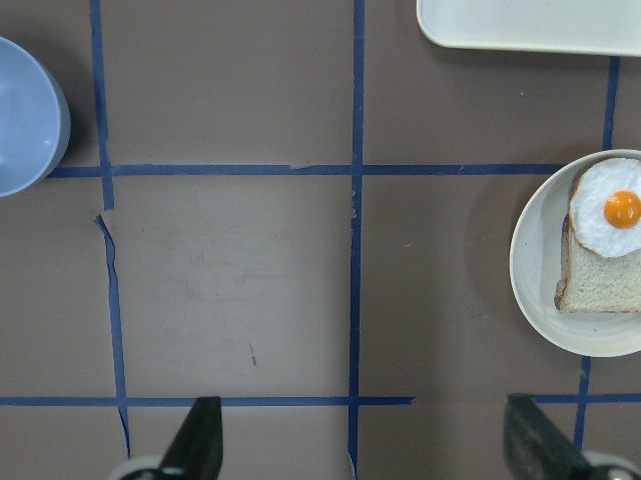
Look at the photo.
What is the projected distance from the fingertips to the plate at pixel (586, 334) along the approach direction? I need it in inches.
11.8
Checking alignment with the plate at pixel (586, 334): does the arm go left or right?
right
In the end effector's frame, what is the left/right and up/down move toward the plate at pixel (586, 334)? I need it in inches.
right by 9.8; down by 2.7
